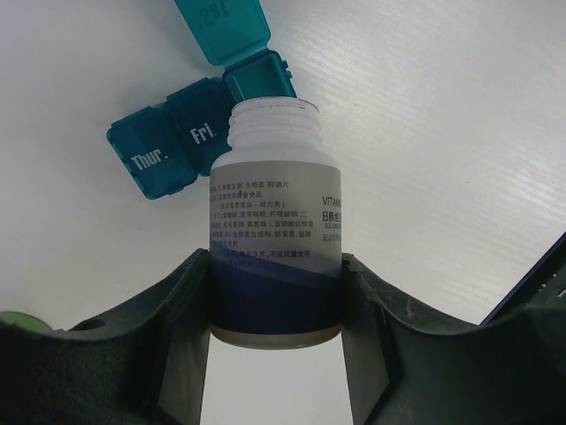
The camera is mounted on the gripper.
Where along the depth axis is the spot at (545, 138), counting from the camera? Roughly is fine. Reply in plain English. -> In this image, the depth of the spot at (545, 138) is roughly 19 centimetres.
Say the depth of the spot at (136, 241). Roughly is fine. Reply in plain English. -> Seen from the camera, the spot at (136, 241) lies at a depth of 21 centimetres.
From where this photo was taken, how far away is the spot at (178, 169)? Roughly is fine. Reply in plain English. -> From the lens, the spot at (178, 169) is about 17 centimetres away.
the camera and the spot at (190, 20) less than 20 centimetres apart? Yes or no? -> Yes
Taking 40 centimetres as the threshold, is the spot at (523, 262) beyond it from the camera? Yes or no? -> No
